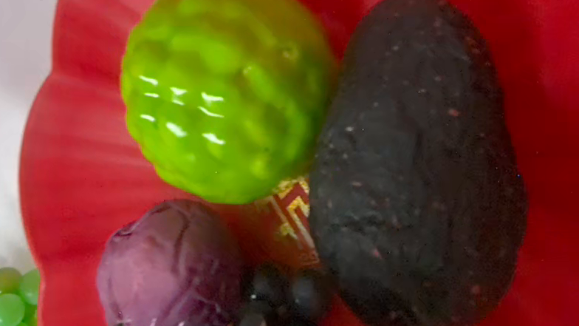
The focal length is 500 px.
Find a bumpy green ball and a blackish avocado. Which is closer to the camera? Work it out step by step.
Bumpy green ball: pixel (228, 61), depth ≈ 16.1 cm
Blackish avocado: pixel (415, 181), depth ≈ 12.9 cm
Depths: 12.9 < 16.1
Closer: blackish avocado
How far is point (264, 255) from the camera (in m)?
0.215
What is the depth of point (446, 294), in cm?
12.6
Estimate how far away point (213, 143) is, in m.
0.166
